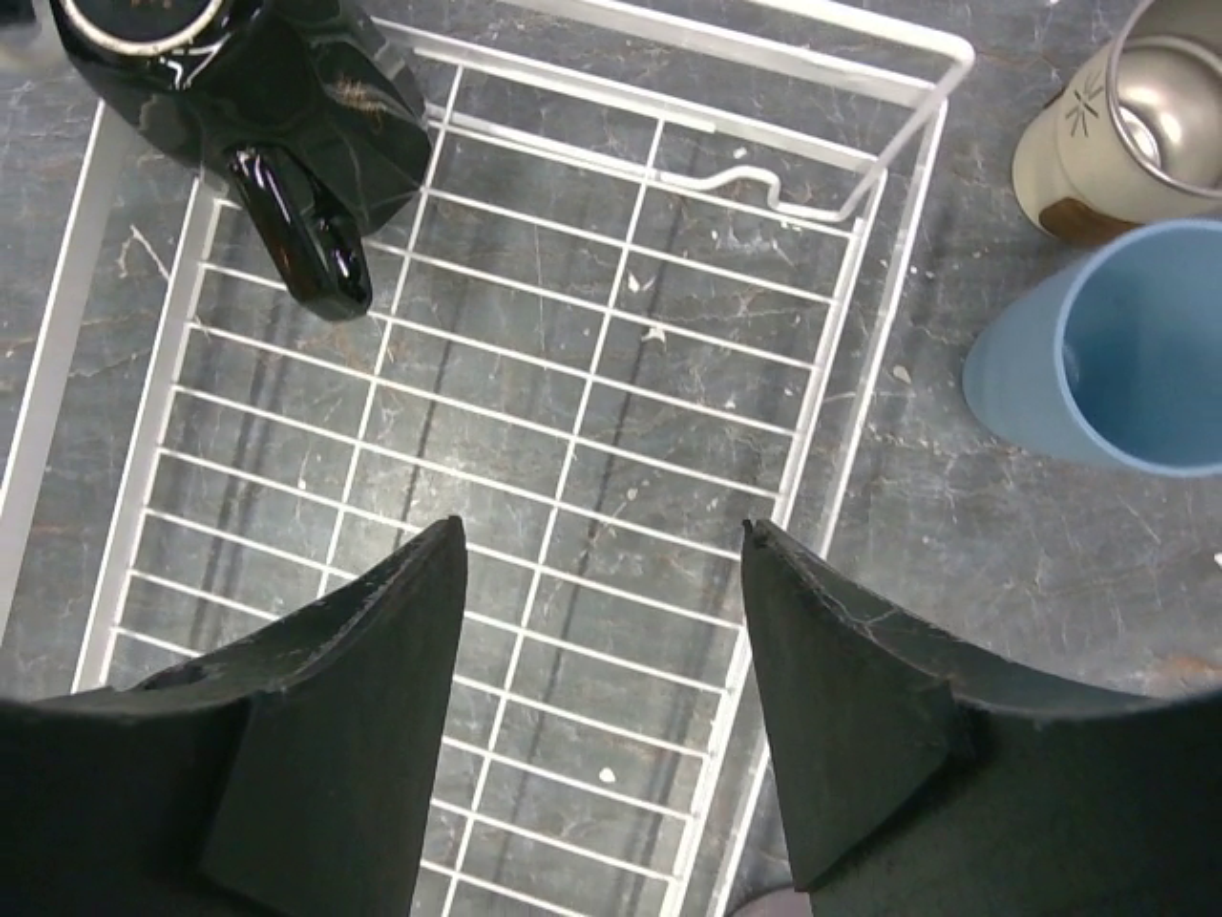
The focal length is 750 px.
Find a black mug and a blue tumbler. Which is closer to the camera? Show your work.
Black mug: at (287, 96), depth: about 21.3 cm
Blue tumbler: at (1096, 371), depth: about 31.5 cm
Comparison: 21.3 < 31.5
Answer: black mug
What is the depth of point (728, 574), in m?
0.34
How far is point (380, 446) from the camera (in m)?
0.35
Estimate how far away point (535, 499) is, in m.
0.34
